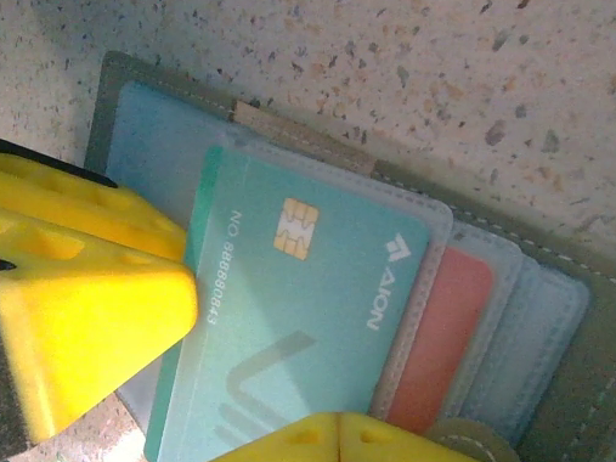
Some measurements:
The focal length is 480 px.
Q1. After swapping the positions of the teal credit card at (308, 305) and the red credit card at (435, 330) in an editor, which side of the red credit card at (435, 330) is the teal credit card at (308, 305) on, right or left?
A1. right

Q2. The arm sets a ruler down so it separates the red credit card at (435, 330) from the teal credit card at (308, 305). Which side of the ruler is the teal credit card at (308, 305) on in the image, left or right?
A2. left

